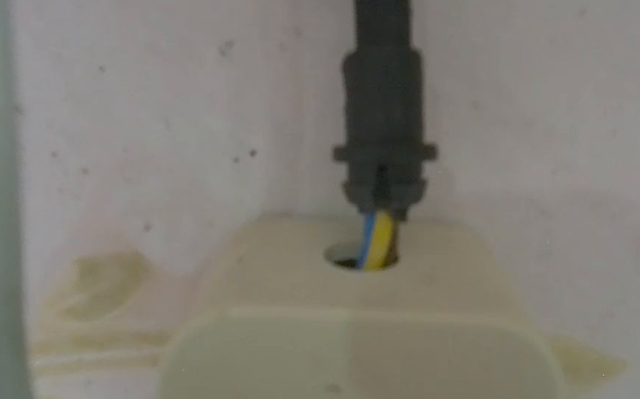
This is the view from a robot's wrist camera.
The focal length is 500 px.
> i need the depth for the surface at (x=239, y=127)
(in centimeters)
Approx. 8.1 cm
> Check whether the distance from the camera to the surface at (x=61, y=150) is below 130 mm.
Yes
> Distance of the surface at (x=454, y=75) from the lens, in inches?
Approx. 3.0 in
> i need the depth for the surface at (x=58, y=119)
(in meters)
Approx. 0.083 m
